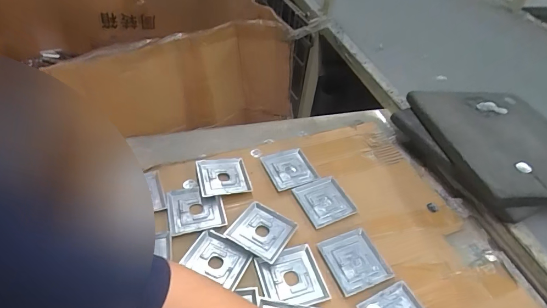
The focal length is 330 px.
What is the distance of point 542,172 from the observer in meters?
0.58

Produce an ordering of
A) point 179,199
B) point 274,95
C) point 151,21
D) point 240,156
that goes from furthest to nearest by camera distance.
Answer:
point 151,21, point 274,95, point 240,156, point 179,199

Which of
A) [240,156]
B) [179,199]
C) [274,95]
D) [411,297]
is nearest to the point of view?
[411,297]

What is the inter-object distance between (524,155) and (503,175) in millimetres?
100

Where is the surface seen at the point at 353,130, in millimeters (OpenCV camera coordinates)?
(177, -53, 731)

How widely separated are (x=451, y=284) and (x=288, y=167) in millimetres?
327

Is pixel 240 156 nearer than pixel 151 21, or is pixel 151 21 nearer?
pixel 240 156

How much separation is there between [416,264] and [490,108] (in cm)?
41.3

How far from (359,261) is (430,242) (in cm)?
13.8

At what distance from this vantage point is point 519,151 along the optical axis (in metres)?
0.62

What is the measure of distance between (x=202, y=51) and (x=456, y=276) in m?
0.66

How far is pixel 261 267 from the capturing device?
494mm

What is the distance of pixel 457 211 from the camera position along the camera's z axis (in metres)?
0.60

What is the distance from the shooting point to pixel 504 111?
2.342 ft

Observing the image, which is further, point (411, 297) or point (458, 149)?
point (458, 149)

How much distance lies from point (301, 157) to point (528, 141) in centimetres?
43.8

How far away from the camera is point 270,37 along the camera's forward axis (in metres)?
0.77

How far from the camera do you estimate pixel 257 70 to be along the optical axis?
0.83 m

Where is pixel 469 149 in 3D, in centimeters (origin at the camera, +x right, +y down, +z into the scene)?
(34.8, -0.8, 58.8)

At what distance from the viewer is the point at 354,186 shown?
24.46 inches

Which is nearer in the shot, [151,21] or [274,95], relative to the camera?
[274,95]

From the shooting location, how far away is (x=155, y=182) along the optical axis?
23.32 inches

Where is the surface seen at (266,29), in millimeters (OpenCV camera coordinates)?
(-18, -289, 763)
